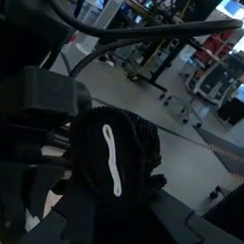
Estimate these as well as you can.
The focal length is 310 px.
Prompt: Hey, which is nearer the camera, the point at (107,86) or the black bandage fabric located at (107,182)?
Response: The black bandage fabric located at (107,182) is in front.

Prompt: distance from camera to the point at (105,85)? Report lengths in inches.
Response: 148.4 in.

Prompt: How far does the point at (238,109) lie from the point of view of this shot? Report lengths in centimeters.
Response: It's 498.2 cm away.

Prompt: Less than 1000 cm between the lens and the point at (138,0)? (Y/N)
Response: Y

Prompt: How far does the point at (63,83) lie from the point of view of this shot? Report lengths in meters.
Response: 0.226 m from the camera.

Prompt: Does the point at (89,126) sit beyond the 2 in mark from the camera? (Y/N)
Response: Y

